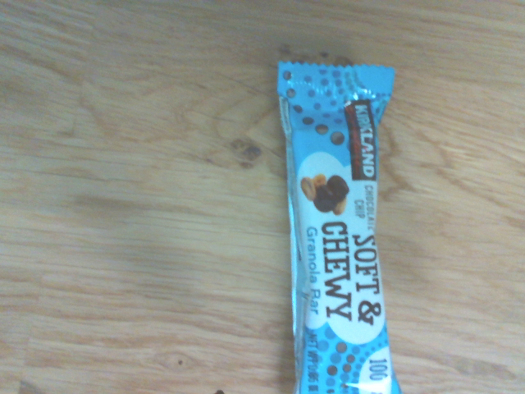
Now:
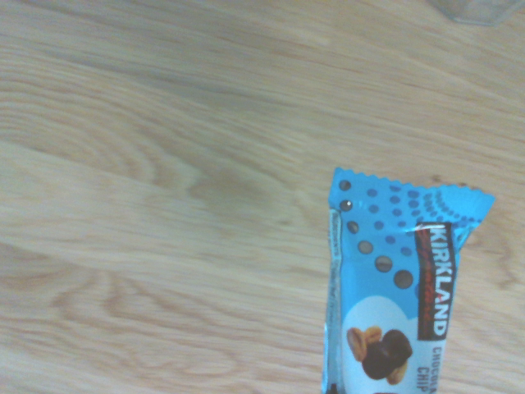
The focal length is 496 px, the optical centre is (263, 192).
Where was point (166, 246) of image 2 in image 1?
out of view
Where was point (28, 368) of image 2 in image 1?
out of view
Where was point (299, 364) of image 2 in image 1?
[98, 340]
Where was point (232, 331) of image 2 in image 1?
out of view
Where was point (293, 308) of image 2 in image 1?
[82, 263]
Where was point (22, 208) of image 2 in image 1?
out of view
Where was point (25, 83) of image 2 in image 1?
out of view
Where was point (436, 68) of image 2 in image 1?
out of view
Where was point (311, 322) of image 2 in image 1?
[110, 281]
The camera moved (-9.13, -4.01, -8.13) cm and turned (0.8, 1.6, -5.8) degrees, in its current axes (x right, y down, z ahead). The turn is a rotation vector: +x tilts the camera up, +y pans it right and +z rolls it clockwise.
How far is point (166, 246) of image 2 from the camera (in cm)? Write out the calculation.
Same point in image 1: out of view, so can't triangulate
Depth: about 26.4 cm
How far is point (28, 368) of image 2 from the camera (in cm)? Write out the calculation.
Same point in image 1: out of view, so can't triangulate
Depth: about 25.7 cm
